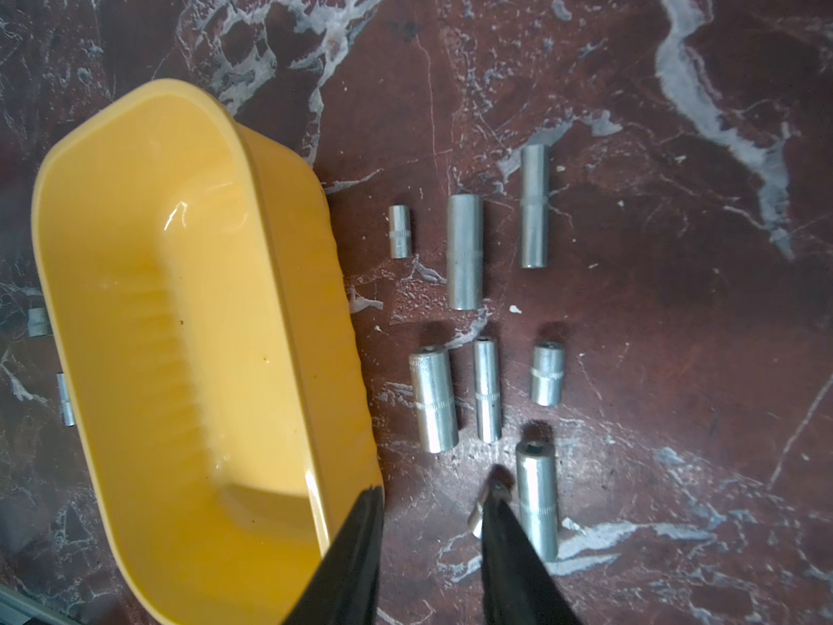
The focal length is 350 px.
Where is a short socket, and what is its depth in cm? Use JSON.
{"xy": [431, 361], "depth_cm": 16.8}
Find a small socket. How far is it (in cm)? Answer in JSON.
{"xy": [400, 222], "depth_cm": 17.3}
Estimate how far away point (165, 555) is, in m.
0.214
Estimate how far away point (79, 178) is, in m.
0.189
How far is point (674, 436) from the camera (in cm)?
15.0
